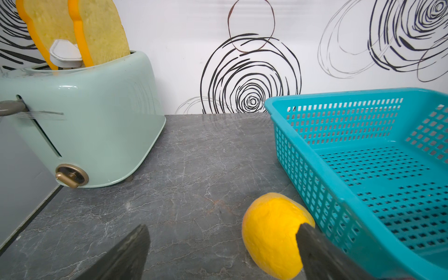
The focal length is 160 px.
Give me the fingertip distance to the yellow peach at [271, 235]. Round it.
Roughly 7 cm

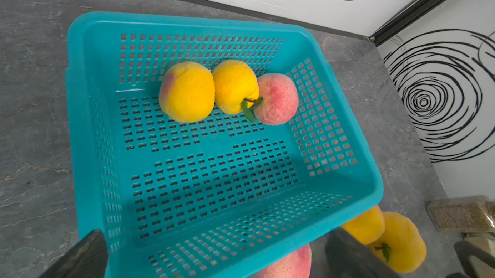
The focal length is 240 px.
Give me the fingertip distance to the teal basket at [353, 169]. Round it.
Roughly 32 cm

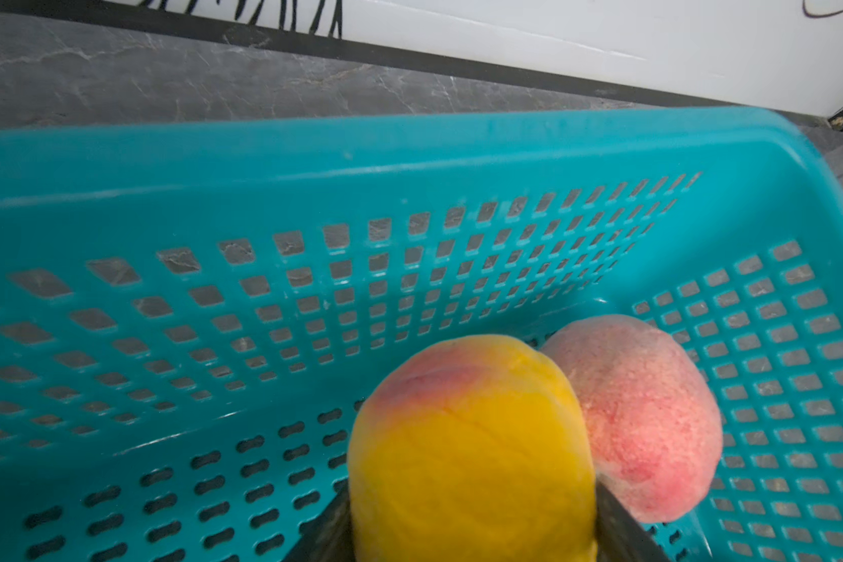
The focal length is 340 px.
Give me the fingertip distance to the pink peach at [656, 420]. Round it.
Roughly 7 cm

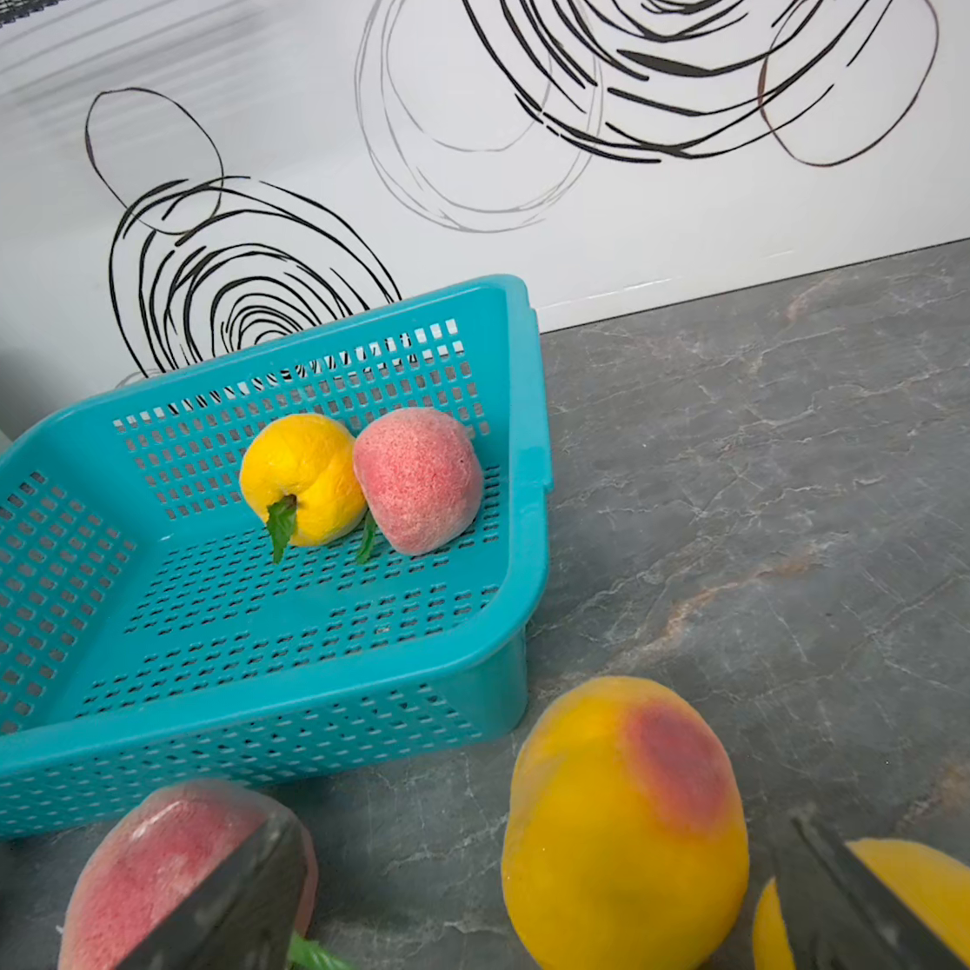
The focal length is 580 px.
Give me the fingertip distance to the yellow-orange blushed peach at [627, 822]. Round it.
Roughly 7 cm

